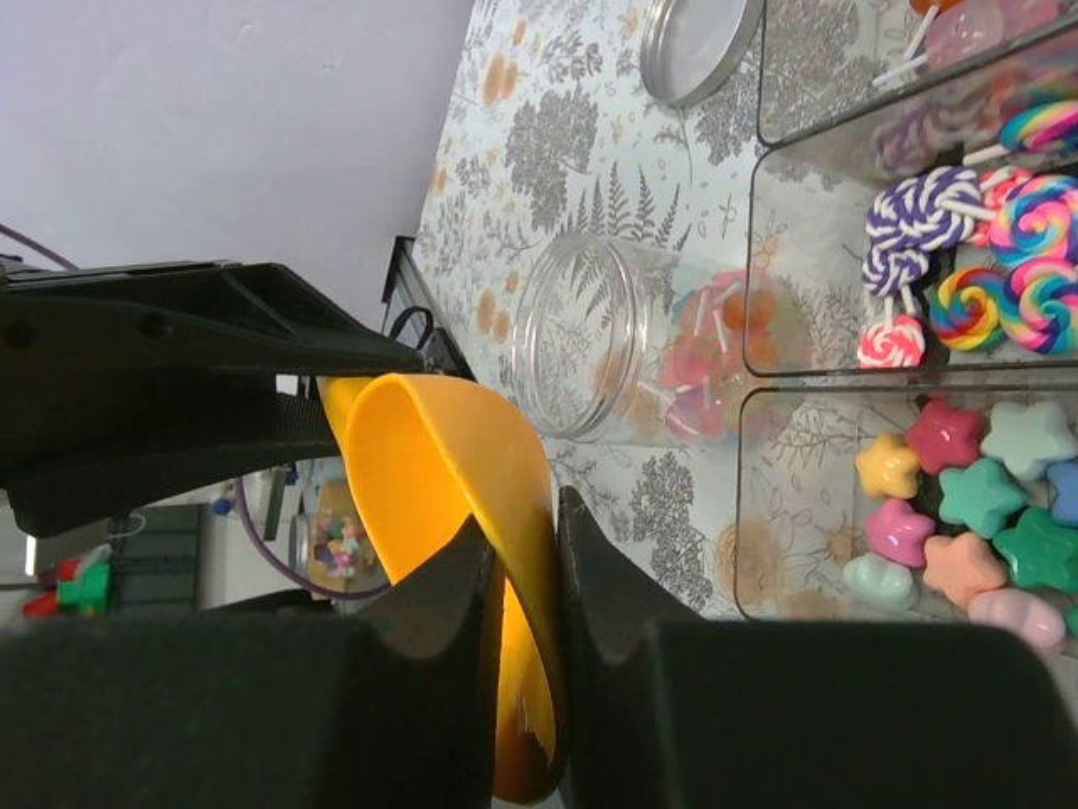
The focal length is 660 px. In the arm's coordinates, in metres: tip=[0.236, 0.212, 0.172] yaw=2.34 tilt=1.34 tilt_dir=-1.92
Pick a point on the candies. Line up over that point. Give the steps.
Candies: at (969, 498)
Where the gripper would land: (930, 513)
Error right in the image ≈ 0.017 m
Error up in the image ≈ 0.003 m
Image right, in the arm's axes = (cos(yaw), sin(yaw)) = (cos(2.34), sin(2.34)) = (-0.696, 0.718)
Image up, in the arm's axes = (-sin(yaw), cos(yaw)) = (-0.718, -0.696)
Move = error right * image right + error up * image up = 0.017 * (-0.696, 0.718) + 0.003 * (-0.718, -0.696) = (-0.014, 0.010) m
New position = tip + move = (0.236, 0.212) + (-0.014, 0.010) = (0.222, 0.222) m
Distance to move = sqrt((-0.014)^2 + 0.010^2) = 0.017 m
Lined up before moving (within 0.02 m)? 0.017 < 0.02, so yes
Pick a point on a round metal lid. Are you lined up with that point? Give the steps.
Round metal lid: at (699, 42)
Where the gripper would land: (930, 513)
Error right in the image ≈ -0.098 m
Error up in the image ≈ 0.254 m
Image right, in the arm's axes = (cos(yaw), sin(yaw)) = (cos(2.34), sin(2.34)) = (-0.696, 0.718)
Image up, in the arm's axes = (-sin(yaw), cos(yaw)) = (-0.718, -0.696)
Move = error right * image right + error up * image up = -0.098 * (-0.696, 0.718) + 0.254 * (-0.718, -0.696) = (-0.114, -0.247) m
New position = tip + move = (0.236, 0.212) + (-0.114, -0.247) = (0.122, -0.035) m
Distance to move = sqrt((-0.114)^2 + (-0.247)^2) = 0.272 m
Lined up (within 0.02 m)? 0.272 >= 0.02, so no
